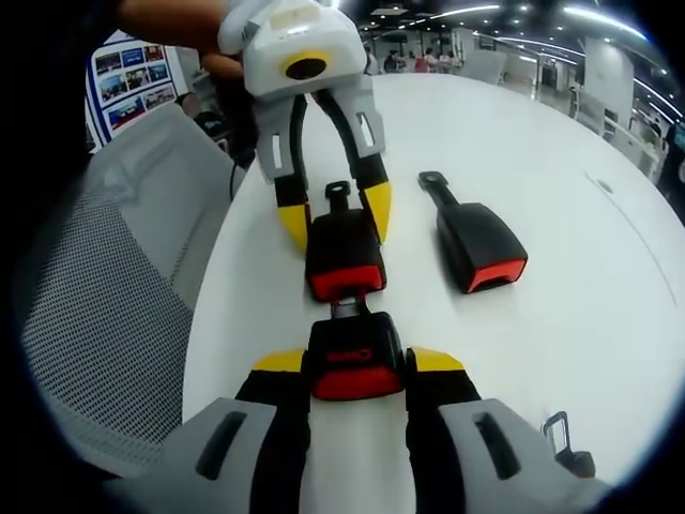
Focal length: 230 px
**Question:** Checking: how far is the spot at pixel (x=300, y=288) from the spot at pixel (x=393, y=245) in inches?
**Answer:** 3.2 inches

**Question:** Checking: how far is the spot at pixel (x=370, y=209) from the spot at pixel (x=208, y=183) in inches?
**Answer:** 10.2 inches

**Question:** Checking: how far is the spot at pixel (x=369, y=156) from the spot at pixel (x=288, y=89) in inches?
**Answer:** 3.1 inches

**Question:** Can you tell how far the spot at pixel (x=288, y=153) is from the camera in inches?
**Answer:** 6.0 inches

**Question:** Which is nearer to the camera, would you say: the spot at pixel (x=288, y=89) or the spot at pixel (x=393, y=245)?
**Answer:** the spot at pixel (x=288, y=89)

